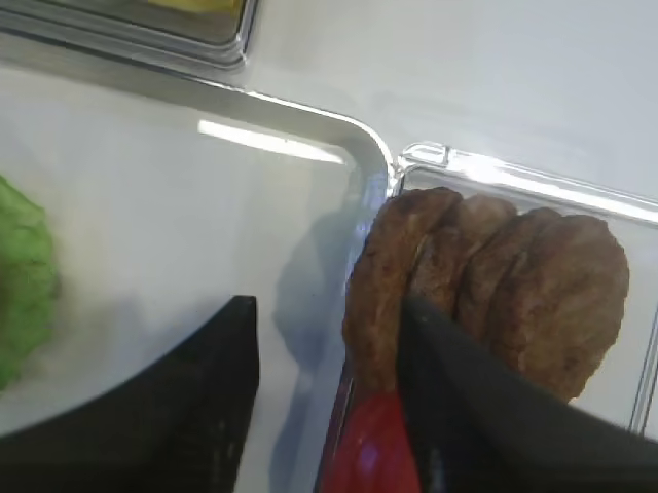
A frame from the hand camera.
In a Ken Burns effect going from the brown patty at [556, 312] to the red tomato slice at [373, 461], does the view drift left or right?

Left.

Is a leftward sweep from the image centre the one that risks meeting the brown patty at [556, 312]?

No.

